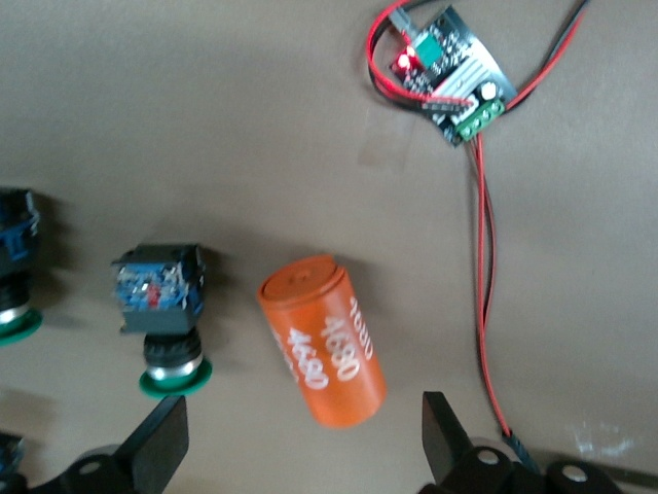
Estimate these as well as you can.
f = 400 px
Edge to edge, how wide is the orange cylinder seen at (309, 304) in metres? Leave out the unit.
0.04

